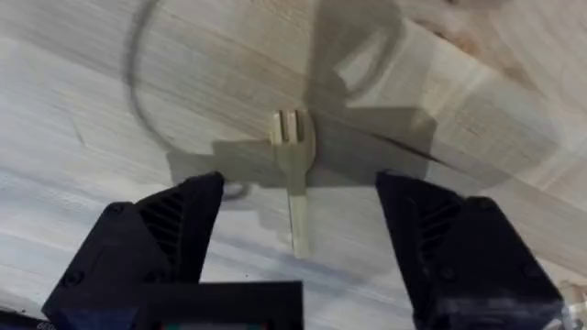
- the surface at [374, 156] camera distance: 20 cm
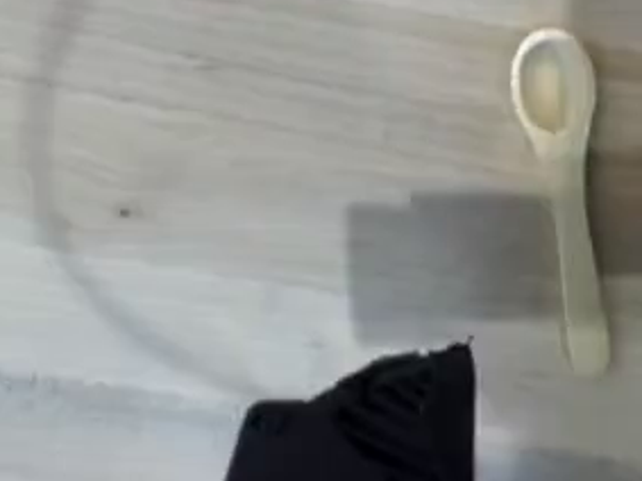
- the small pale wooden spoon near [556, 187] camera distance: 25 cm
